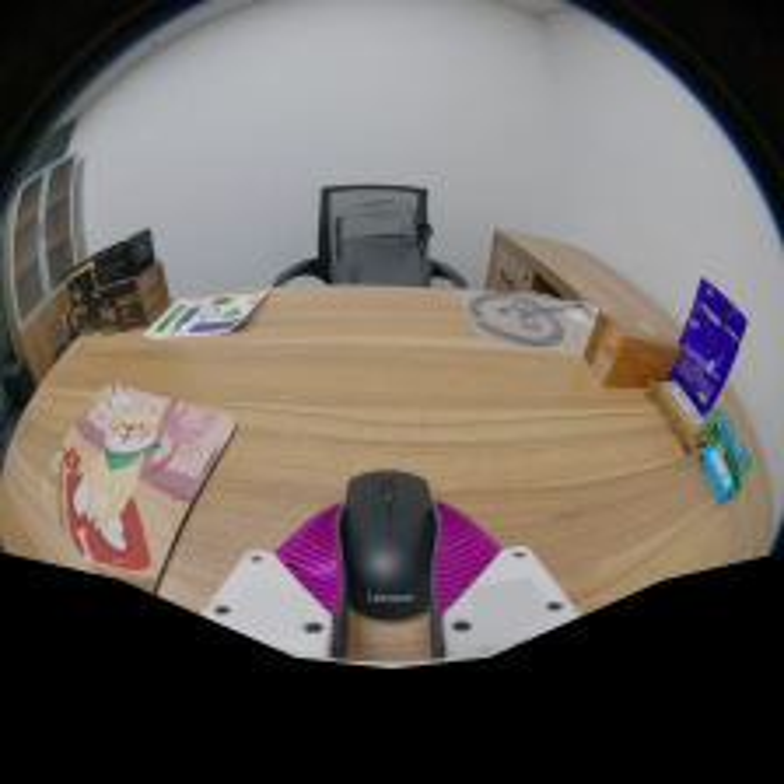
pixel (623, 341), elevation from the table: 3in
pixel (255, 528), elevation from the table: 0in
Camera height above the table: 8in
